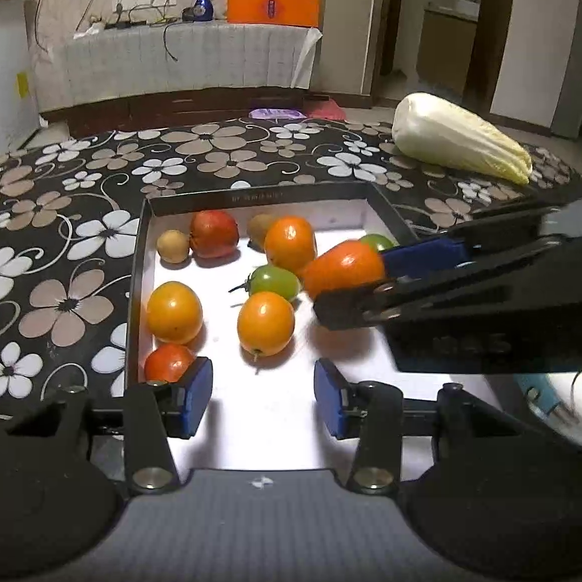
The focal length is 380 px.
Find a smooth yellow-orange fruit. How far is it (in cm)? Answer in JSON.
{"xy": [174, 314], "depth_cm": 19.1}
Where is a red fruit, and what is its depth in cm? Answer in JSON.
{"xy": [213, 230], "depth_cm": 24.5}
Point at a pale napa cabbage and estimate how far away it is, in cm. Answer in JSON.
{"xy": [433, 130], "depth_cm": 36.9}
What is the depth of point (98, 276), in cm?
25.0
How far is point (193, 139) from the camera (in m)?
0.43
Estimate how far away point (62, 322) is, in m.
0.22
